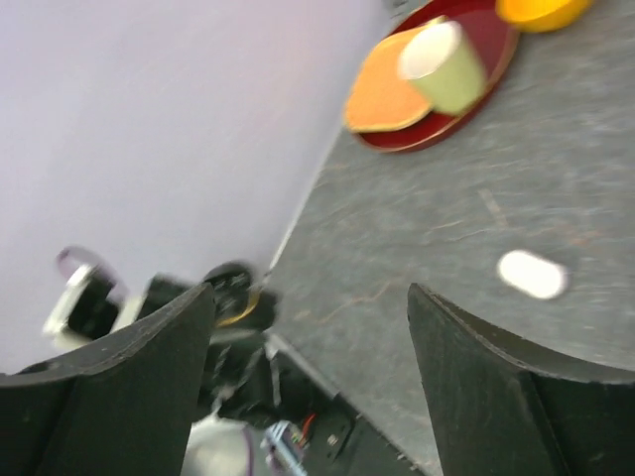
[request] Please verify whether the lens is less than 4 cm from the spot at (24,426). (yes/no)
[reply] no
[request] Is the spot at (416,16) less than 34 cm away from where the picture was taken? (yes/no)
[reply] no
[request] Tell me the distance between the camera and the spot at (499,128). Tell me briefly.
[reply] Roughly 50.2 cm.
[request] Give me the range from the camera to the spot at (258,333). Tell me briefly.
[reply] About 26.7 cm from the camera.
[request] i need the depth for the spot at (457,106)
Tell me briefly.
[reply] 53.3 cm from the camera.
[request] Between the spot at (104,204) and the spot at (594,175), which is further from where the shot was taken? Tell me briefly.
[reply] The spot at (104,204) sits farther back.
